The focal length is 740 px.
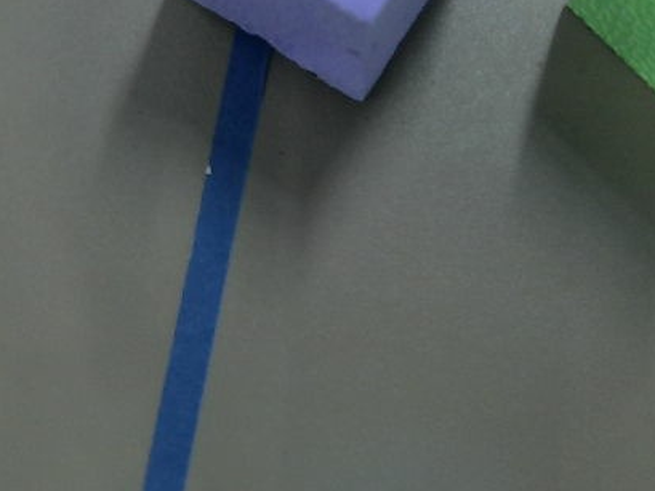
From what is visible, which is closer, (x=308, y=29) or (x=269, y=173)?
(x=308, y=29)

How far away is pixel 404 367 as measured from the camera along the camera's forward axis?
0.181 m

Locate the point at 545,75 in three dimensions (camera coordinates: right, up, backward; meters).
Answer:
(0.055, 0.043, -0.184)

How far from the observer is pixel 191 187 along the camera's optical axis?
0.606 ft

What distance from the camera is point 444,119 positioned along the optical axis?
0.184m

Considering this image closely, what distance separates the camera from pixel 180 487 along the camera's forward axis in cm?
18.1

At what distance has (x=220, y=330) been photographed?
0.183 m

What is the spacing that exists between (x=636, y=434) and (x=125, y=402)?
125mm

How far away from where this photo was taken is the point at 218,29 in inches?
7.34

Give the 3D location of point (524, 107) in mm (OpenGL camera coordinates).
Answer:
(49, 35, -184)

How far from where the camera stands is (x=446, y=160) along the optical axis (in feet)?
0.603

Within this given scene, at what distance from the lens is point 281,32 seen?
165 millimetres

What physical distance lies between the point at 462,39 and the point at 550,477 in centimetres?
11.0

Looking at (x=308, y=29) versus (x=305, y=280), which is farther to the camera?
(x=305, y=280)

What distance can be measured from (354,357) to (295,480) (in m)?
0.033

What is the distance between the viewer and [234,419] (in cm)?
18.1

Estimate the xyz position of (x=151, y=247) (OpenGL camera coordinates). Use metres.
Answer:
(-0.044, 0.000, -0.184)

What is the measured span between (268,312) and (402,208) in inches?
1.66

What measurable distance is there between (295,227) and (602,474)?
9.6 centimetres

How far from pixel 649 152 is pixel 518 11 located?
0.048 metres

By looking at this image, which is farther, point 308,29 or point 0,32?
point 0,32
